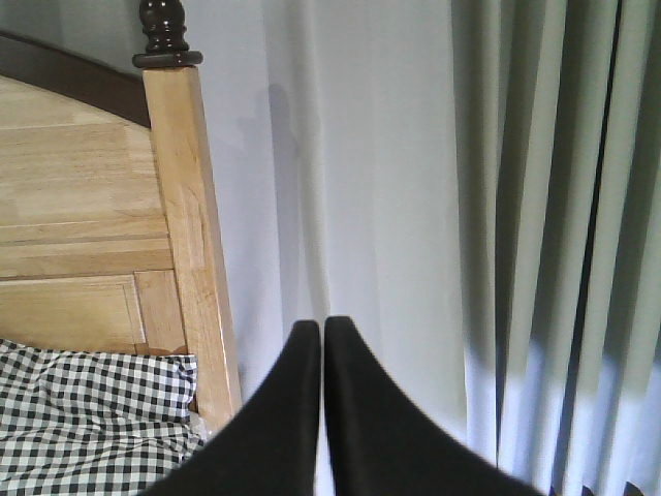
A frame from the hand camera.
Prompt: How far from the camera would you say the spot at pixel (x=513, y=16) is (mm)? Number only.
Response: 870

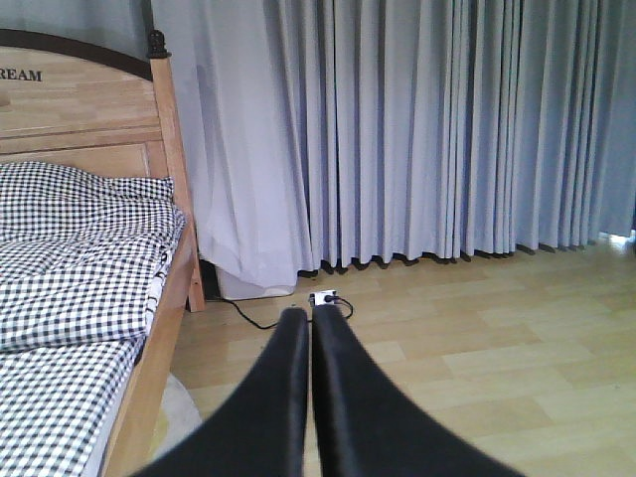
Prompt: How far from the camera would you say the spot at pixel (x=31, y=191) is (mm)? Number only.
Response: 1643

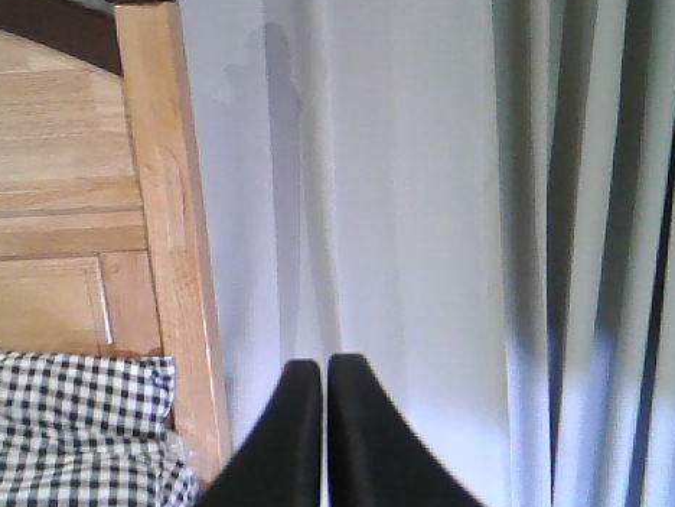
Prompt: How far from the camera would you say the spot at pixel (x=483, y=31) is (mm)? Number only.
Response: 903

